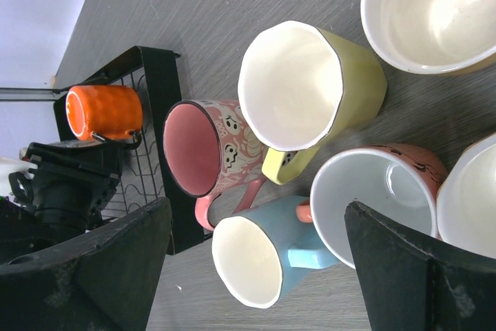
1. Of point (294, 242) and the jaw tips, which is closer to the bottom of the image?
Point (294, 242)
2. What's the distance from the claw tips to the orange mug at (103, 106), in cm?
About 37.8 cm
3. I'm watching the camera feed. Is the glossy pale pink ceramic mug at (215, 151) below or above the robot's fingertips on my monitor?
Above
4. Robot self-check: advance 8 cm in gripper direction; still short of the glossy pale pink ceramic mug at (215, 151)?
Yes
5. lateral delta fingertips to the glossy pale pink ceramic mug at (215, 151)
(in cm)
3.9 cm to the left
